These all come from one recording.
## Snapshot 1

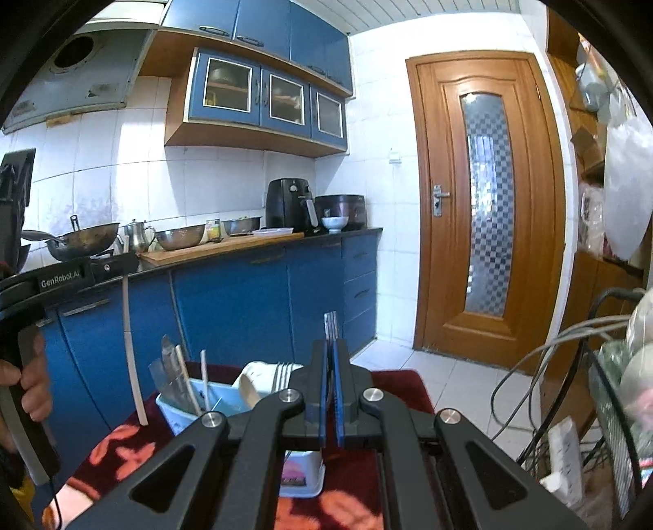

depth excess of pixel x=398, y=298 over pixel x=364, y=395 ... 60.4 in.
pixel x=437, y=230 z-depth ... 52.5 in.
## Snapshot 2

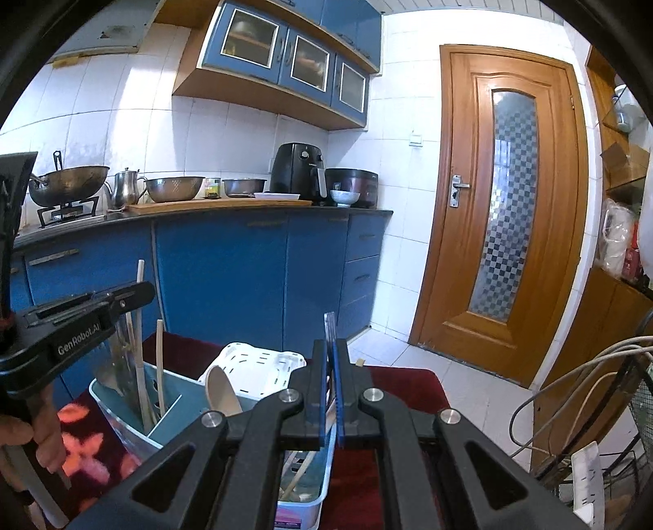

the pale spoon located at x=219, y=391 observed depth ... 5.5 in.
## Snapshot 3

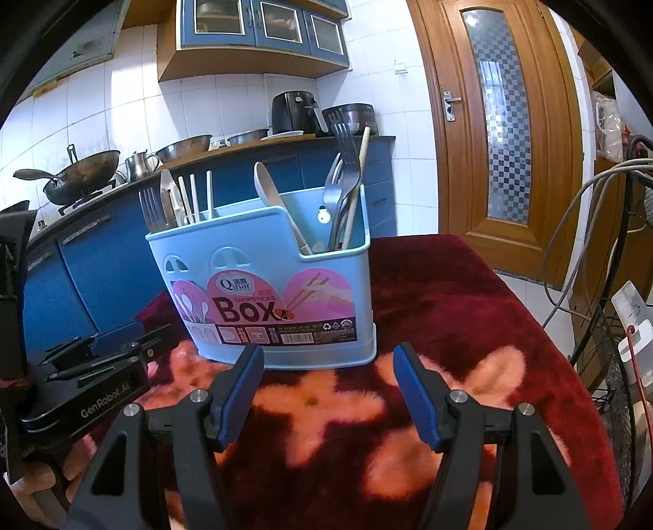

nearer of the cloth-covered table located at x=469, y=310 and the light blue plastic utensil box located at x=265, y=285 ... The light blue plastic utensil box.
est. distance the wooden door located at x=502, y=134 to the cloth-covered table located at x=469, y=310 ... 50.7 in.
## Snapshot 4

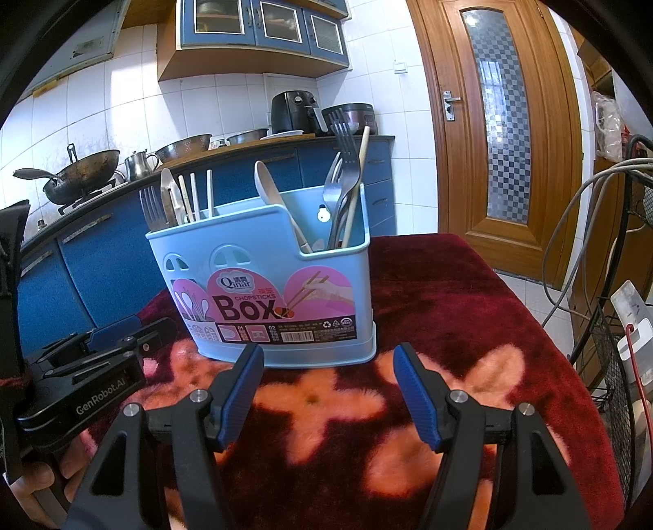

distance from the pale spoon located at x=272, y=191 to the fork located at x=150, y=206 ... 4.9 in.
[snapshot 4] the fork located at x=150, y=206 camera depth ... 7.4 in.
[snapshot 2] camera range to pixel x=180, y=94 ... 29.0 in.
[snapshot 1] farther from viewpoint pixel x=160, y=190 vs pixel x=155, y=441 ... Pixel x=160, y=190.
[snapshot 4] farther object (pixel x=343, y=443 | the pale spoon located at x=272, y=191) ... The pale spoon located at x=272, y=191.
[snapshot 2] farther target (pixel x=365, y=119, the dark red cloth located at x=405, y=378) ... Pixel x=365, y=119.
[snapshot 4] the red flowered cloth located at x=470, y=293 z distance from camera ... 10.6 in.
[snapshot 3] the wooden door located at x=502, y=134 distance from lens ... 35.4 in.
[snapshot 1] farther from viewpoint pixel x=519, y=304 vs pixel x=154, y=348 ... Pixel x=519, y=304.
